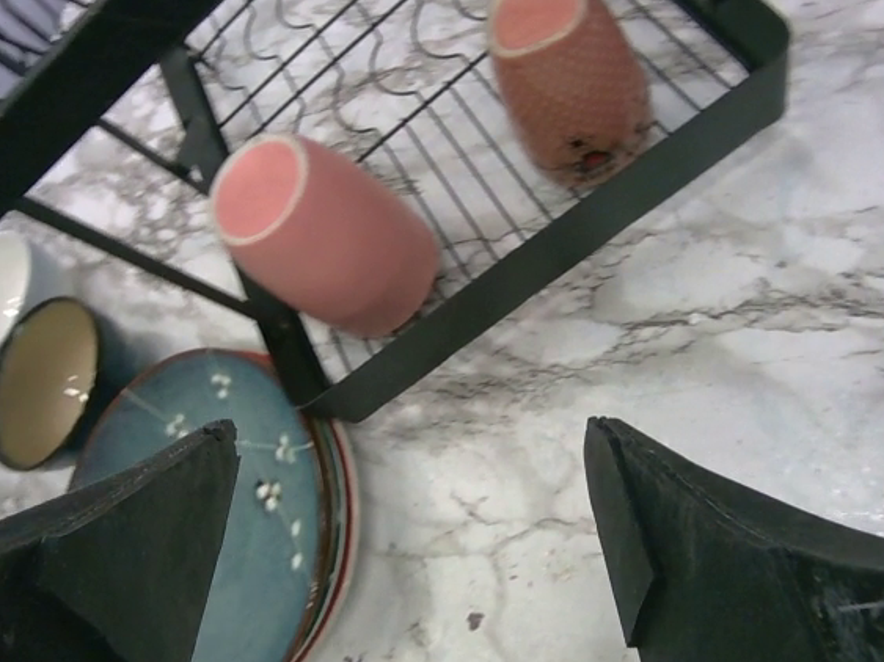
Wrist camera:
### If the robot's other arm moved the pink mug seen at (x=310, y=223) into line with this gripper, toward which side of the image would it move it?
Right

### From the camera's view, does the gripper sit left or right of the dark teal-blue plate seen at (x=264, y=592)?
Right

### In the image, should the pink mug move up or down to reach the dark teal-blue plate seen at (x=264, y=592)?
Down

